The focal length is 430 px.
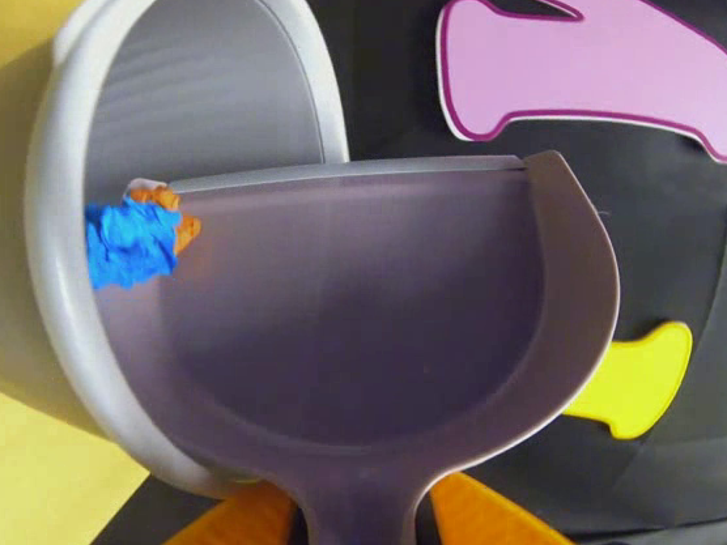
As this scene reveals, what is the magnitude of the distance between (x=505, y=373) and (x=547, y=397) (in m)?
0.026

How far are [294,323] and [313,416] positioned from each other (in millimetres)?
42

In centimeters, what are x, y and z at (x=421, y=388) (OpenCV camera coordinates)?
(2.2, 5.0, 15.0)

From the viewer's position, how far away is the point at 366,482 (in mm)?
112

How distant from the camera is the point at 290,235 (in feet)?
0.569

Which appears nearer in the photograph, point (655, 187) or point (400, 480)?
point (400, 480)

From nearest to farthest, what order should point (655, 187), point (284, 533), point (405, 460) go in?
1. point (284, 533)
2. point (405, 460)
3. point (655, 187)

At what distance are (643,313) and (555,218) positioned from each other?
1.291 feet

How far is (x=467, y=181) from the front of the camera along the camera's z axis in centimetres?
17.7

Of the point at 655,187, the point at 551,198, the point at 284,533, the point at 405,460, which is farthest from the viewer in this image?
the point at 655,187

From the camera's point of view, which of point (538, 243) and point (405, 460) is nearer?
point (405, 460)

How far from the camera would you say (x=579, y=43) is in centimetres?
34.6

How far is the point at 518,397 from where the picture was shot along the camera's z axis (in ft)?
0.456

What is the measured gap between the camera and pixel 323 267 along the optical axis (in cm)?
16.9

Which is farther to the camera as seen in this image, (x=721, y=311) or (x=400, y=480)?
(x=721, y=311)

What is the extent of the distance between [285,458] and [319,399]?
0.031 meters

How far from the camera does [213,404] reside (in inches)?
5.91

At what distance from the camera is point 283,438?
14.2 cm

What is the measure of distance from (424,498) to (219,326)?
0.360 feet

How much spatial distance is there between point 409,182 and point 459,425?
11.5 centimetres

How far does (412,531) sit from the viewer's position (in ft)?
0.290

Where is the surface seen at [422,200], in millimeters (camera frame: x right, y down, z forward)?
(25, -35, 175)

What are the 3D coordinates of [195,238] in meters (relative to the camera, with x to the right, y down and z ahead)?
(-0.075, -0.017, 0.175)
